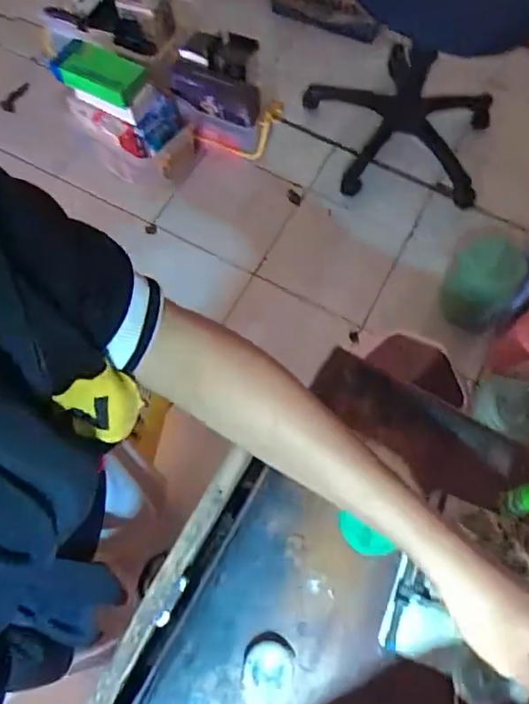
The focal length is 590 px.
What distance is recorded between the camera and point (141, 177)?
1.391m

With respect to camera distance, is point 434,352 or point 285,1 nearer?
point 434,352

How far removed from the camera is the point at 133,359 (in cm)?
33.1

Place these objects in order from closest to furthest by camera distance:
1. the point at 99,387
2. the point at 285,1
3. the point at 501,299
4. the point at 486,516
the point at 99,387 → the point at 486,516 → the point at 501,299 → the point at 285,1

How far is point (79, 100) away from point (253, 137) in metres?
0.396

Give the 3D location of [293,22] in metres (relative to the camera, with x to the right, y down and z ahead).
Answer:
(0.082, -0.924, 1.594)

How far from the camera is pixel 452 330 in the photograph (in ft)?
4.580

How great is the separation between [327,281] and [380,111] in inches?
17.72

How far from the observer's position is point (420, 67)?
60.43 inches

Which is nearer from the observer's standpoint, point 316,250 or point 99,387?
point 99,387

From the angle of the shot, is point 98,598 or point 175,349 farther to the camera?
point 98,598

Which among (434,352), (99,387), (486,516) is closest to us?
(99,387)

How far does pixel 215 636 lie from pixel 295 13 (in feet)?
5.236

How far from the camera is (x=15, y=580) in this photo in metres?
0.449

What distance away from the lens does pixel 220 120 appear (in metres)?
1.351

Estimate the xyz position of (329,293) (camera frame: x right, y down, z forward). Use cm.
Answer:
(16.1, -14.6, 143.9)

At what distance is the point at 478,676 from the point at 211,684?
0.201 metres

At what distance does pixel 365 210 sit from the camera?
57.96 inches

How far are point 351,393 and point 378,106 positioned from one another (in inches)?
44.54

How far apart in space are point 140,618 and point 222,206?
3.623ft

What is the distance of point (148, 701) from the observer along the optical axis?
452mm

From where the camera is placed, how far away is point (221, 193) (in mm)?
1432

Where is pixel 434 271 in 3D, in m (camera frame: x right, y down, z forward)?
(0.428, -0.205, 1.453)
